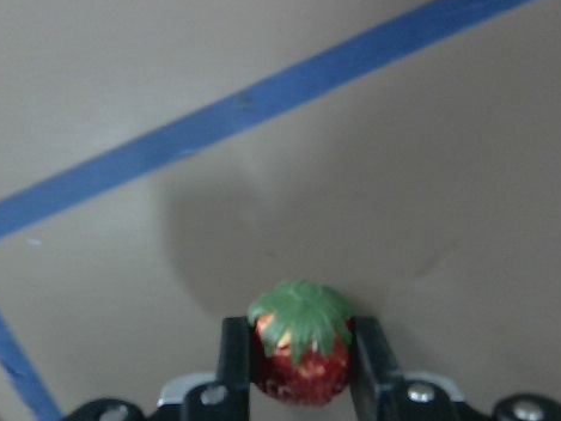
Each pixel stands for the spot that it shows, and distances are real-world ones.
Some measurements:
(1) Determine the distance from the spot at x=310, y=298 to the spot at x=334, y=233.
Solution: 1.9cm
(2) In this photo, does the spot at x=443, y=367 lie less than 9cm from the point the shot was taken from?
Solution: No
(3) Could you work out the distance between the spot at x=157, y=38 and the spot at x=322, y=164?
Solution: 5.3cm
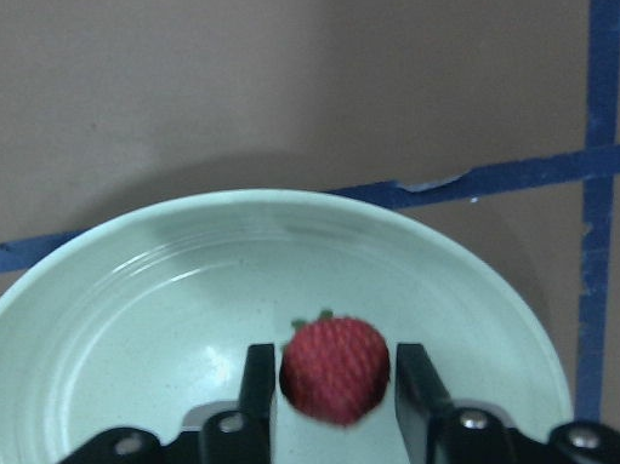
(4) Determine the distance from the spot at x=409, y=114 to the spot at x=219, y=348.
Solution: 9.5cm
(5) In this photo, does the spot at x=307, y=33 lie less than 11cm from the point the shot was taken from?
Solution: No
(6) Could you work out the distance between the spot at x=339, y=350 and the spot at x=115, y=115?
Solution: 9.2cm
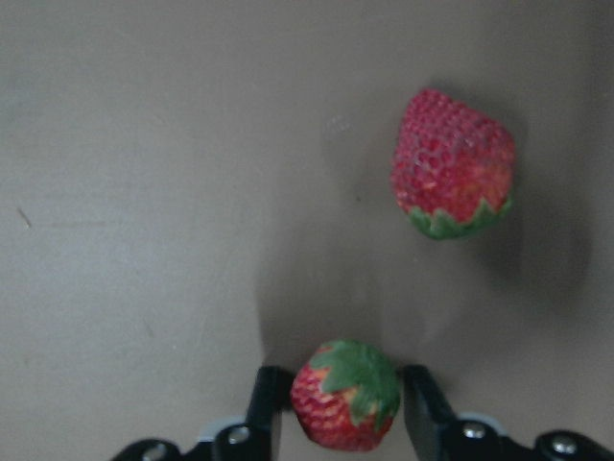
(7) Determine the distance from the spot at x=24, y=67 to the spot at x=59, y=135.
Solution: 2.0cm
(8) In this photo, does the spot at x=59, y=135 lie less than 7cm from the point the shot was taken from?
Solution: No
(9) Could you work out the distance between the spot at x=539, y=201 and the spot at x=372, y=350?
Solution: 6.8cm
